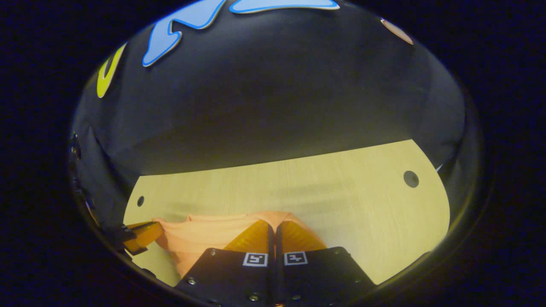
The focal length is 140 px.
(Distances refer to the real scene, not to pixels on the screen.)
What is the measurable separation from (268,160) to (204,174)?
0.232m

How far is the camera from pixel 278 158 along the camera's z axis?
0.392 metres

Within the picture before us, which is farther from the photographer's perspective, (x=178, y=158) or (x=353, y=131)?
(x=178, y=158)

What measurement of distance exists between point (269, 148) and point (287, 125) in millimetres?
89

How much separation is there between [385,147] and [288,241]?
45.6 cm

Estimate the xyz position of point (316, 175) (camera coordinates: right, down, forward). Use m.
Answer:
(0.110, 0.054, 0.339)

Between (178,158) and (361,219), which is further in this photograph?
(178,158)

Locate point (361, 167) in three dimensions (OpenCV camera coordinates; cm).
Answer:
(24.0, 3.4, 31.9)

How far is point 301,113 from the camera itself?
0.268 m

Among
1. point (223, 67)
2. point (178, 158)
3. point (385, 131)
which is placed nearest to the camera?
point (223, 67)

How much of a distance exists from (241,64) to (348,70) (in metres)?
0.196

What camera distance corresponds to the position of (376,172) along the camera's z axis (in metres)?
0.291

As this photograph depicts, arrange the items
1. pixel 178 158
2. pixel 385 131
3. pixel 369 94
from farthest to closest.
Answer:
pixel 178 158, pixel 385 131, pixel 369 94

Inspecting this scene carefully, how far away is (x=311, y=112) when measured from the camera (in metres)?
0.266

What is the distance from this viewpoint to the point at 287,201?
0.299 meters

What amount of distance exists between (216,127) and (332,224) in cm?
35.5

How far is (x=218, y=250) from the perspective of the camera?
0.063 m

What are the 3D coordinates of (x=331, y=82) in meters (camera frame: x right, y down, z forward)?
(0.109, -0.160, 0.204)

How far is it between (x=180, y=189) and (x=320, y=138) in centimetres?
49.6

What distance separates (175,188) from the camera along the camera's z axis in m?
0.407

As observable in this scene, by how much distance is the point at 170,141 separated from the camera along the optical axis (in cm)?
32.4

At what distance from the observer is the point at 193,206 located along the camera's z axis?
331mm

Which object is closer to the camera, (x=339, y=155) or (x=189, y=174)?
(x=339, y=155)
